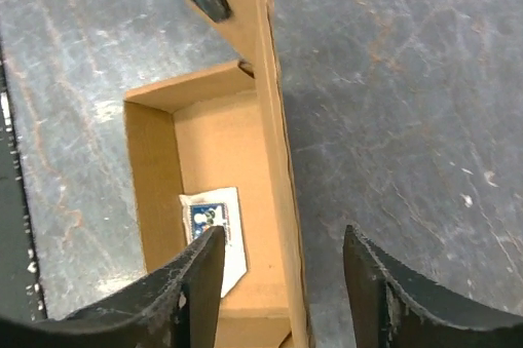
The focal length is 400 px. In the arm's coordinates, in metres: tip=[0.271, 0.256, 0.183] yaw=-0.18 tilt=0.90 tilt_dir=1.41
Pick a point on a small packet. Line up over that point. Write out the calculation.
Small packet: pixel (214, 207)
Spot straight below the gripper: (289, 213)
Offset right in the picture ≈ -0.056 m
Offset up in the picture ≈ 0.006 m
Picture right, in the arm's axes = (cos(yaw), sin(yaw)) = (cos(-0.18), sin(-0.18)) = (0.984, -0.179)
Picture up, in the arm's axes = (-sin(yaw), cos(yaw)) = (0.179, 0.984)
Move = offset right * picture right + offset up * picture up = -0.056 * (0.984, -0.179) + 0.006 * (0.179, 0.984) = (-0.054, 0.016) m
New position = tip + move = (0.271, 0.256) + (-0.054, 0.016) = (0.217, 0.272) m
Length of the move = sqrt((-0.054)^2 + 0.016^2) = 0.056 m
Lined up already (within 0.02 m)? 0.056 >= 0.02, so no
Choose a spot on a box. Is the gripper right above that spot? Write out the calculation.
Box: pixel (207, 129)
Spot straight below the gripper: (289, 213)
Offset right in the picture ≈ -0.062 m
Offset up in the picture ≈ 0.065 m
Picture right, in the arm's axes = (cos(yaw), sin(yaw)) = (cos(-0.18), sin(-0.18)) = (0.984, -0.179)
Picture up, in the arm's axes = (-sin(yaw), cos(yaw)) = (0.179, 0.984)
Move = offset right * picture right + offset up * picture up = -0.062 * (0.984, -0.179) + 0.065 * (0.179, 0.984) = (-0.049, 0.075) m
New position = tip + move = (0.271, 0.256) + (-0.049, 0.075) = (0.222, 0.331) m
Length of the move = sqrt((-0.049)^2 + 0.075^2) = 0.090 m
Lined up (within 0.02 m)? 0.090 >= 0.02, so no
